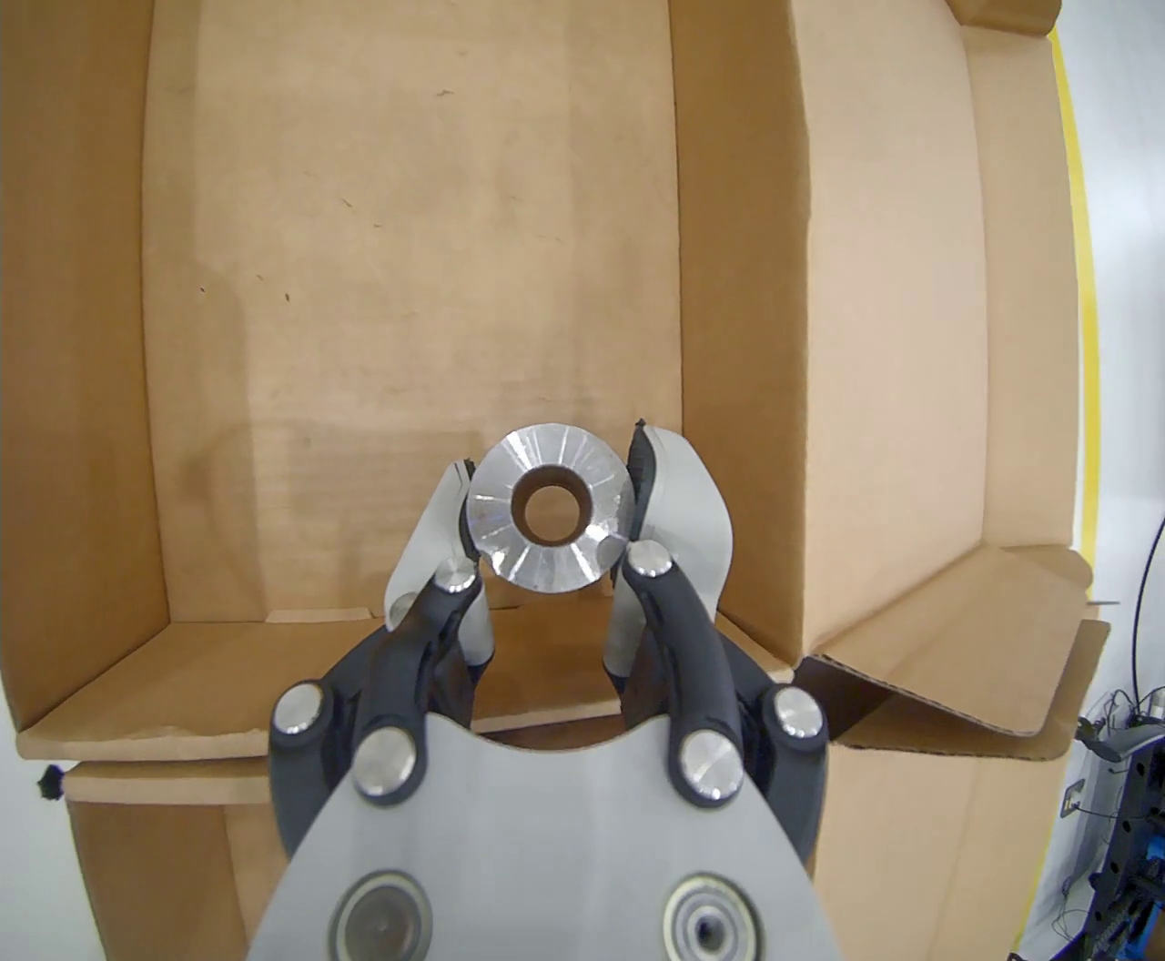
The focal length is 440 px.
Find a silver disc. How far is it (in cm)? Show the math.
Pixel: (543, 455)
Endpoints: (532, 590), (567, 425)
Size in the image = sqrt((567 - 532)**2 + (590 - 425)**2) = 169 px
Real size ~ 4.1 cm
Depth = focal length * real size / size in the image = 440 * 4.1 / 169 = 10.7 cm
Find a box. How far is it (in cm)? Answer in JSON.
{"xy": [305, 251], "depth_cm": 15.6}
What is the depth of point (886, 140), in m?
0.142
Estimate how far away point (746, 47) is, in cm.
13.1
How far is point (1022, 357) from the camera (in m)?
0.226
